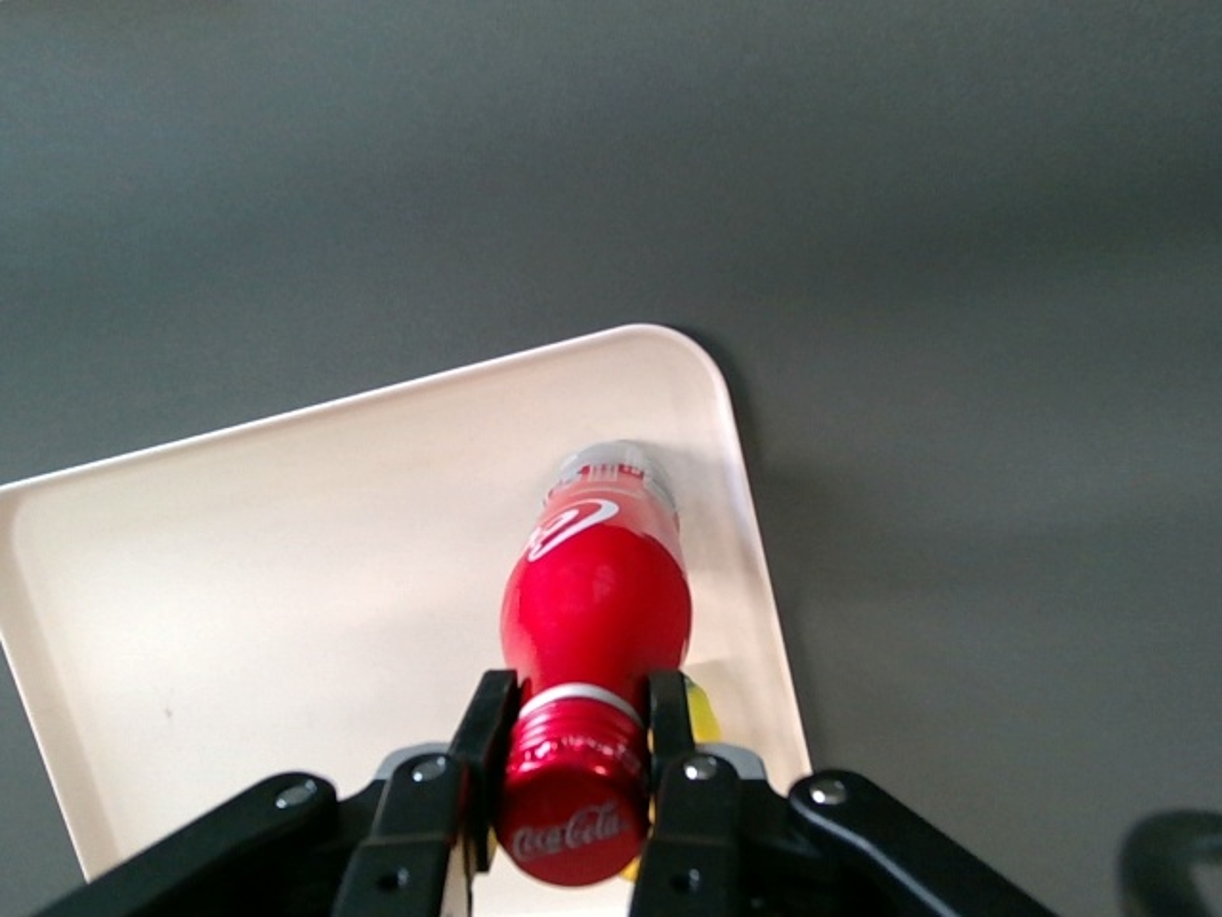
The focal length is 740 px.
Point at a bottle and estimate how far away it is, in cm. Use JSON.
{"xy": [592, 602], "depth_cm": 15.8}
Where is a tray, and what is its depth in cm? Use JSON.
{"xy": [287, 574], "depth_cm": 33.0}
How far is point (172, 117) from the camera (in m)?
0.307
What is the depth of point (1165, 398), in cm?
26.5
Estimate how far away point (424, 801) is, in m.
0.103
